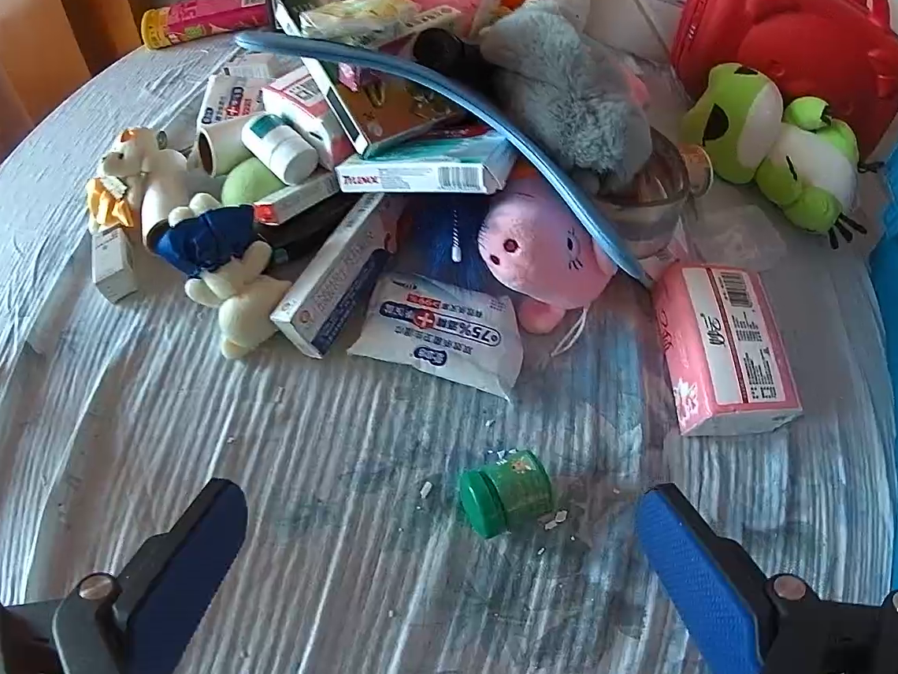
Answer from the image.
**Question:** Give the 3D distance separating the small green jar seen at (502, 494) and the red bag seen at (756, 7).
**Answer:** 54.2 cm

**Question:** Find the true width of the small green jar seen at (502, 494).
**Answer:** 4.9 cm

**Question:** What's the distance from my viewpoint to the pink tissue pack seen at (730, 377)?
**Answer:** 27.3 cm

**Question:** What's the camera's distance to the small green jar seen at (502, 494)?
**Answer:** 25.0 cm

